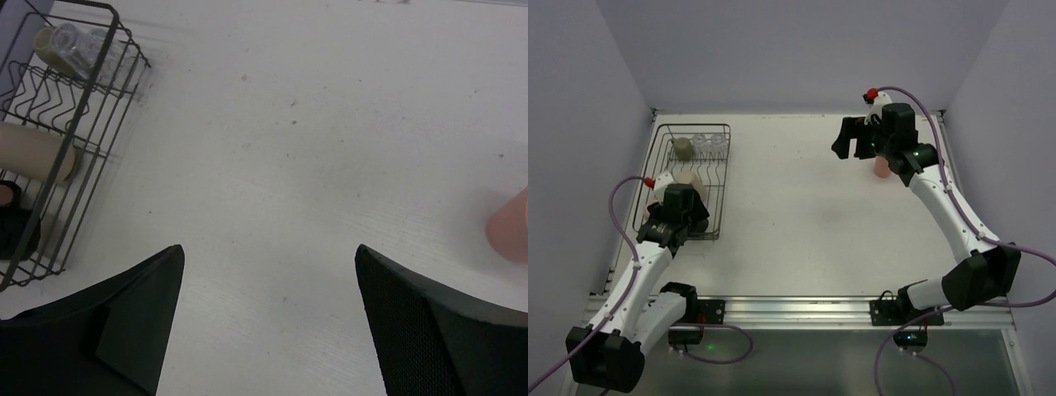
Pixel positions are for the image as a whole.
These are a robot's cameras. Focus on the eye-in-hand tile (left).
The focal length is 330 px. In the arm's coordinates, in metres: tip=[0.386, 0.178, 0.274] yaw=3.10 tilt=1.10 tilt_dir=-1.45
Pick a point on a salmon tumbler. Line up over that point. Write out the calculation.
Salmon tumbler: pixel (511, 226)
Where the gripper would land: (332, 259)
Error right in the picture ≈ 0.164 m
Error up in the picture ≈ 0.025 m
Picture right, in the arm's axes = (cos(yaw), sin(yaw)) = (cos(3.10), sin(3.10)) = (-0.999, 0.042)
Picture up, in the arm's axes = (-sin(yaw), cos(yaw)) = (-0.042, -0.999)
Move = error right × picture right + error up × picture up = 0.164 × (-0.999, 0.042) + 0.025 × (-0.042, -0.999) = (-0.165, -0.018) m
Goal = tip + move = (0.386, 0.178) + (-0.165, -0.018) = (0.221, 0.160) m
Distance to move = √((-0.165)² + (-0.018)²) = 0.166 m
Lined up already (within 0.02 m)? 0.166 ≥ 0.02, so no
